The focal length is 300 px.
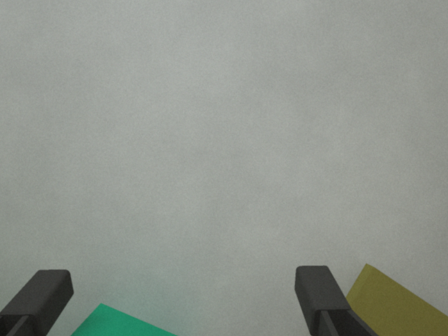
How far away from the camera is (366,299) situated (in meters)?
0.11

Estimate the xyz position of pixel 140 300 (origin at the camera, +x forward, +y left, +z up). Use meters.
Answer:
(0.115, 0.032, -0.051)

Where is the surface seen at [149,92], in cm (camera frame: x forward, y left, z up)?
(12.1, 3.0, 3.1)

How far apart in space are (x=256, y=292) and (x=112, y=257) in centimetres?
5.8

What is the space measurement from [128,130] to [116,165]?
15 millimetres

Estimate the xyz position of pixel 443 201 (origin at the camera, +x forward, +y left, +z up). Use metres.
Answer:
(0.124, -0.091, -0.014)

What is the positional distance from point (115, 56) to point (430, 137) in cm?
13.5

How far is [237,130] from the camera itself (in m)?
0.12

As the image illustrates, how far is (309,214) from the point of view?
4.75 inches

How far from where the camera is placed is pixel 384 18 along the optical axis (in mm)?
128

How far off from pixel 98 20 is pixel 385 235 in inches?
5.76

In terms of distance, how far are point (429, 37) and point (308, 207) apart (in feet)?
0.30

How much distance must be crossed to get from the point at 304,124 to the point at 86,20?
0.324ft

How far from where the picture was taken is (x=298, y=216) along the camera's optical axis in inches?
4.74

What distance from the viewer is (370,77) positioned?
0.13m

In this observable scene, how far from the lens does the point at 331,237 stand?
12.1cm

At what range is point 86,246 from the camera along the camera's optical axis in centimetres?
11.5

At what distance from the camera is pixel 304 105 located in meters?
0.12
